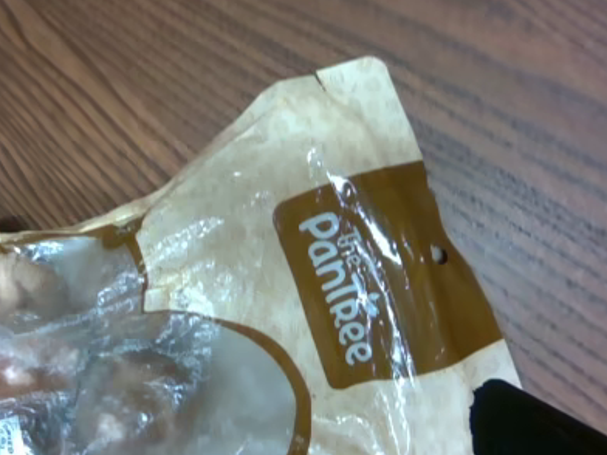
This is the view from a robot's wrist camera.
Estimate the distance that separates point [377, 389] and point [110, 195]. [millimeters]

126 millimeters.

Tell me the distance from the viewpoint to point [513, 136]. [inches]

7.6 inches.

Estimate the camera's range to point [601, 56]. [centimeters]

19.2 centimeters.

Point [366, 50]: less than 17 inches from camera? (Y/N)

Y.

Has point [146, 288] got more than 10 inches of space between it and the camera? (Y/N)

N.

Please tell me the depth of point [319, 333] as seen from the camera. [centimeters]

17.1 centimeters.

